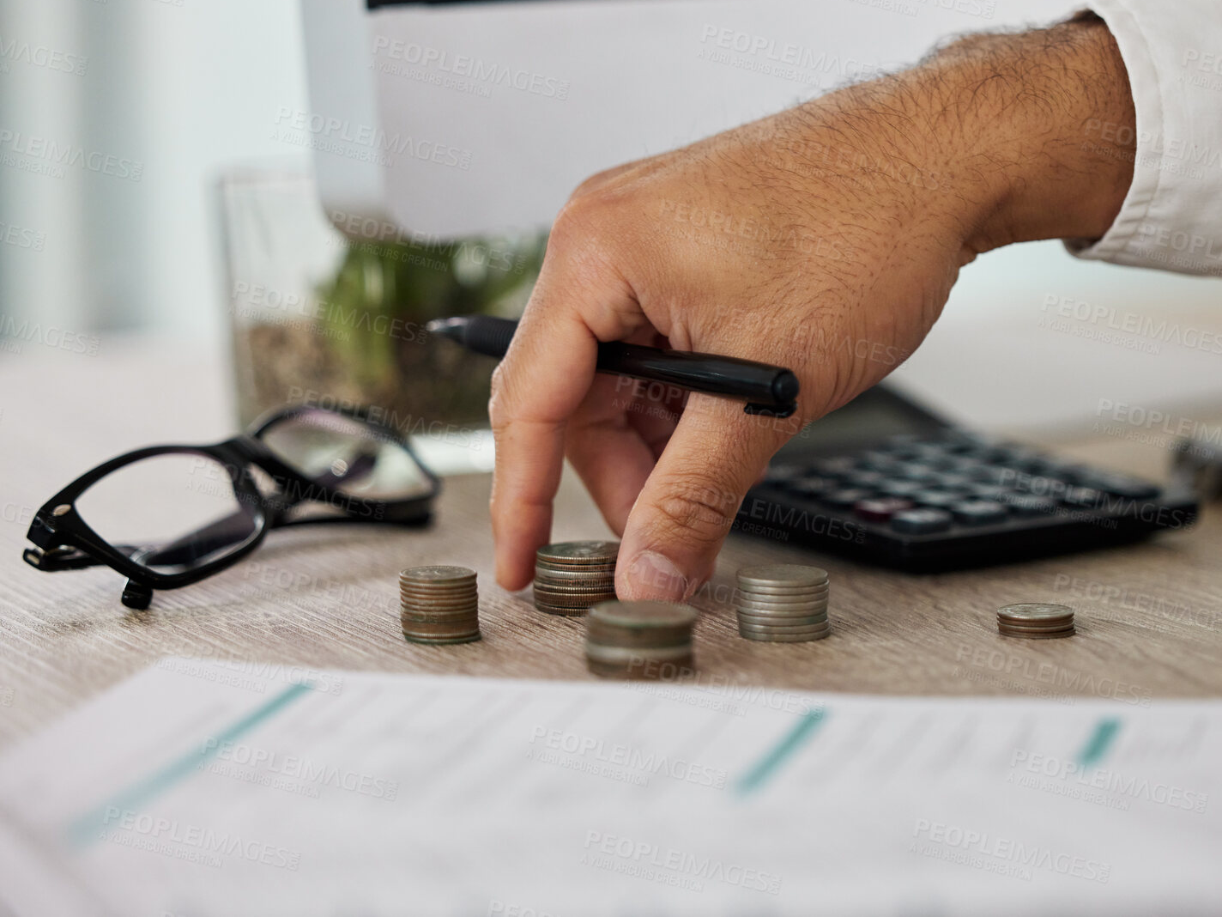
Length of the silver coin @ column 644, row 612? 2.3 cm
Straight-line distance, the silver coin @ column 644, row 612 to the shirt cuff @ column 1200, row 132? 18.5 cm
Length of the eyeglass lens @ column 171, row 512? 5.7 cm
